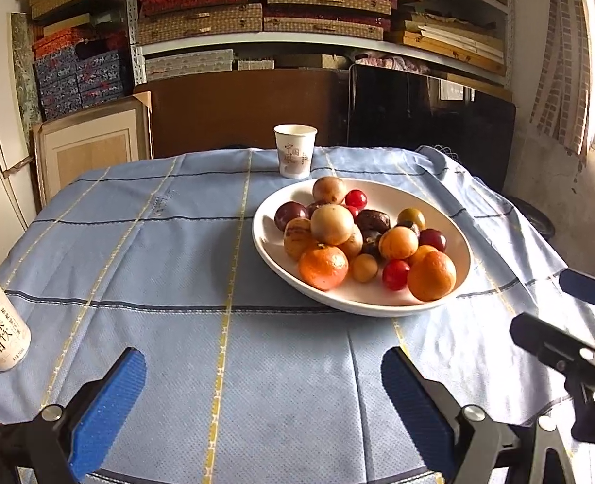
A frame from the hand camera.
I'd like to know which is nearer the camera: the point at x=115, y=420 or the point at x=112, y=39. -> point at x=115, y=420
i need the depth for the point at x=286, y=175
Report lengths in cm. Leave out the unit. -> 51.6
What is the depth value of the point at x=120, y=319? Report lengths in cm. Leave out the unit. -> 24.4
How far apart, point to point, are the point at x=353, y=373 and the point at x=120, y=319? Report lengths in cm. Leave out the unit. -> 22.0
Tell me if the point at x=352, y=92 is nearer to the camera than 60 cm. -> No
how far away is the point at x=115, y=420 from the point at x=286, y=175
Report lengths in cm. Leave out the unit. -> 48.0
